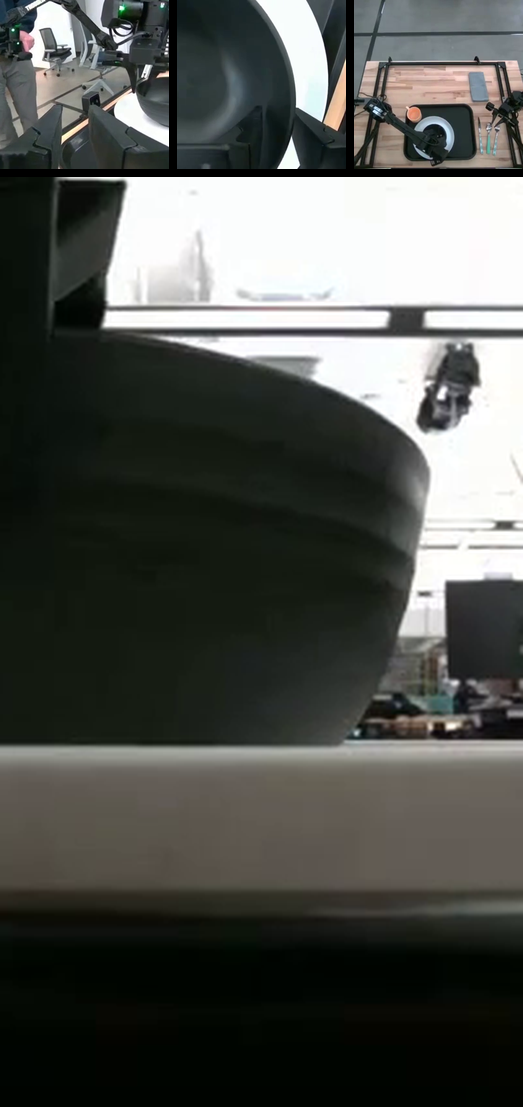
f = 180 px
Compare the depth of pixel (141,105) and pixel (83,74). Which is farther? Pixel (83,74), by depth.
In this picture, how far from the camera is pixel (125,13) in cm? 34.8 cm or so.
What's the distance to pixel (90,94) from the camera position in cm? Close to 49.5 cm.
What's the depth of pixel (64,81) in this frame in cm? Close to 309.3 cm.
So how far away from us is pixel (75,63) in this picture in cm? It's roughly 366.9 cm from the lens.
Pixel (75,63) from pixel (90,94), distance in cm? approx 321.5 cm
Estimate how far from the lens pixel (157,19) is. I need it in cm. The depth is 34.3 cm.
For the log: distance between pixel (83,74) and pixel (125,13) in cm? About 297.9 cm.
